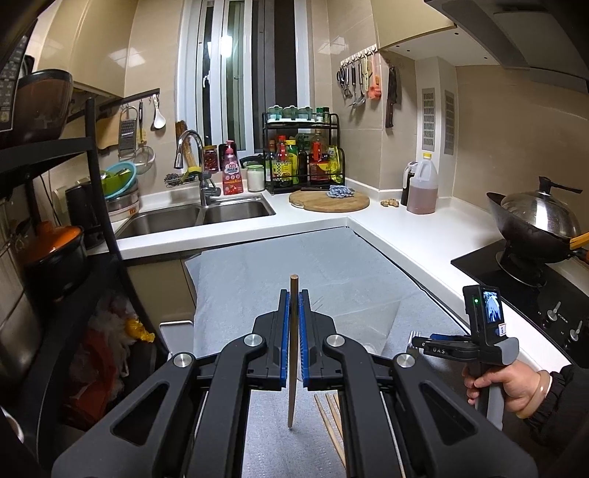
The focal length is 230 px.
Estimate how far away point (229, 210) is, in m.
1.040
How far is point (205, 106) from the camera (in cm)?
105.9
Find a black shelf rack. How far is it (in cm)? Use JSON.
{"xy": [332, 127], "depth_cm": 111.1}
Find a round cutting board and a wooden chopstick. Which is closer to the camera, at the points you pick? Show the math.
Round cutting board: at (317, 201), depth ≈ 89.6 cm
Wooden chopstick: at (326, 422), depth ≈ 22.9 cm
Compare the depths: 22.9 < 89.6
Closer: wooden chopstick
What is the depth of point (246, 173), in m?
1.188
